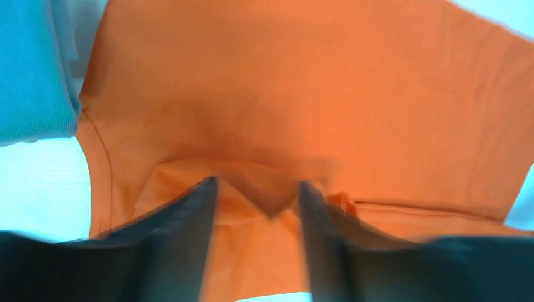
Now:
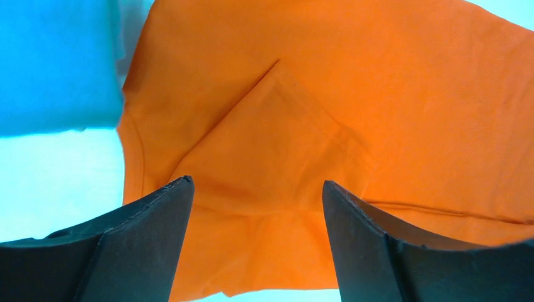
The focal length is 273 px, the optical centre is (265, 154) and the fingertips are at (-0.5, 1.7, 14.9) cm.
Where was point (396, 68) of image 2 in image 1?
[371, 62]
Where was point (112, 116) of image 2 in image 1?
[66, 124]
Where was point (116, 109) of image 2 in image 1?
[70, 117]
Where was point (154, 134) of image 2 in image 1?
[120, 142]
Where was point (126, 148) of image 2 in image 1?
[89, 157]
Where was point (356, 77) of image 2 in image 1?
[331, 73]
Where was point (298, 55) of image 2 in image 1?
[272, 53]
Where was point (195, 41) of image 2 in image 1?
[159, 40]
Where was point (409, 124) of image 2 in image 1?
[385, 119]
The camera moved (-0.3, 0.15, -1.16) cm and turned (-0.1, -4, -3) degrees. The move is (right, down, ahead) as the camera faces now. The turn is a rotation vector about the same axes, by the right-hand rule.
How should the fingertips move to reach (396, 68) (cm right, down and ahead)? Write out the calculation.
Same point in image 1: (371, 62)
Lens distortion: small
Without the rotation = (371, 62) rotated by (0.1, 4, 3) degrees = (399, 65)
Parallax in x = 399 − 396 = 3 px, too small to triangulate
Estimated depth ≈ 25.0 cm
Right of the camera = (x − centre x) × depth ÷ focal length = (396 − 265) × 25.0 ÷ 273 = 12.0 cm
Down from the camera = (y − centre y) × depth ÷ focal length = (68 − 154) × 25.0 ÷ 273 = -7.9 cm
Offset = (right, down, depth) − fingertips = (12.0, -7.9, 25.0) − (-0.5, 1.7, 14.9) = (12.5, -9.6, 10.1) cm
If I closed now, would that point be between the fingertips? no
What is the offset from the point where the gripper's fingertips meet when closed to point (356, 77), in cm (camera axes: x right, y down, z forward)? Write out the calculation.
Same point in image 1: (331, 73)
Lens distortion: small
Without the rotation = (331, 73) rotated by (0.1, 4, 3) degrees = (356, 75)
Parallax in y = 75 − 77 = -2 px, too small to triangulate
Estimated depth ≈ 24.1 cm
Right of the camera = (x − centre x) × depth ÷ focal length = (356 − 265) × 24.1 ÷ 273 = 8.0 cm
Down from the camera = (y − centre y) × depth ÷ focal length = (77 − 154) × 24.1 ÷ 273 = -6.8 cm
Offset = (right, down, depth) − fingertips = (8.0, -6.8, 24.1) − (-0.5, 1.7, 14.9) = (8.5, -8.5, 9.2) cm
If I closed now, would that point be between the fingertips? no
